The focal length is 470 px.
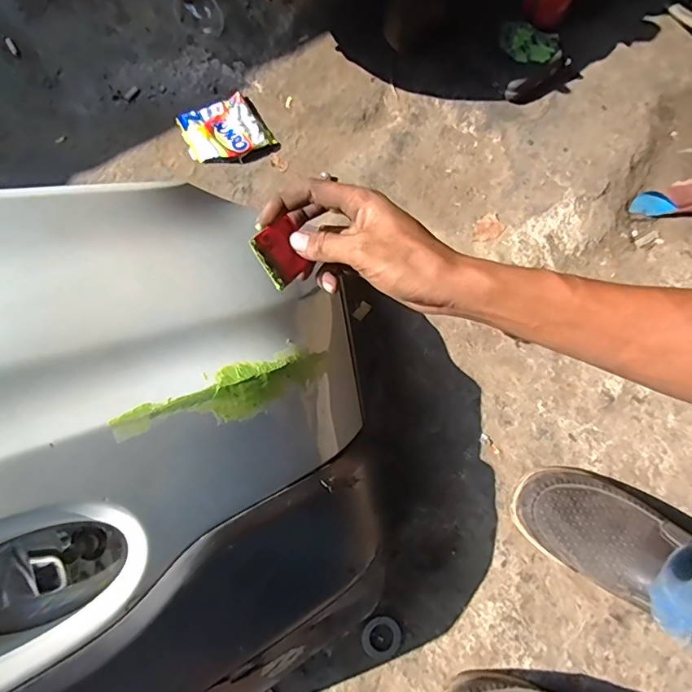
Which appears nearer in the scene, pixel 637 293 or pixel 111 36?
pixel 637 293

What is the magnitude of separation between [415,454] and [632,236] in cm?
43.4

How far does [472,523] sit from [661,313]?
33.9 cm

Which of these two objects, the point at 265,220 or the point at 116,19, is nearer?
the point at 265,220

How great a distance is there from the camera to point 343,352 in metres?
0.548

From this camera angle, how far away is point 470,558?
0.556 m

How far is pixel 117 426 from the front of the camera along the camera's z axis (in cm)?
30.0

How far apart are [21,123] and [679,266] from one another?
973 mm

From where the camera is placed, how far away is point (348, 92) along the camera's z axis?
72.5cm

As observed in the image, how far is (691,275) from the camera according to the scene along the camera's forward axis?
631 mm

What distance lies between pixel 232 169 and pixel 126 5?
0.308 metres

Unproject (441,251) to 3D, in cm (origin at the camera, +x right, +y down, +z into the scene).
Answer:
(6.8, -6.7, 33.7)

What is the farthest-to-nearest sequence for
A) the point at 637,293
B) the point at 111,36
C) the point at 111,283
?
the point at 111,36
the point at 111,283
the point at 637,293

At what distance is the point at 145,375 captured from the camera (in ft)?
1.106

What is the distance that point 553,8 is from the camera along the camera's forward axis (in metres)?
0.671

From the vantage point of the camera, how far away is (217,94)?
735 millimetres

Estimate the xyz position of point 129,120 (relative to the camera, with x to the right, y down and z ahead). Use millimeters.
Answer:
(-331, -345, 723)

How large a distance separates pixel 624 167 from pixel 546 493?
46.2 cm

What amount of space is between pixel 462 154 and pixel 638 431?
1.466ft

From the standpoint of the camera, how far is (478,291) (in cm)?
33.4

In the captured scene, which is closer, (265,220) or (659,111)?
(265,220)

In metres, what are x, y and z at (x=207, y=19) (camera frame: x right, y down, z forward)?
(-0.205, -0.482, 0.700)

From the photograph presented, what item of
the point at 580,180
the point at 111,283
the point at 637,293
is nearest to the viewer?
the point at 637,293
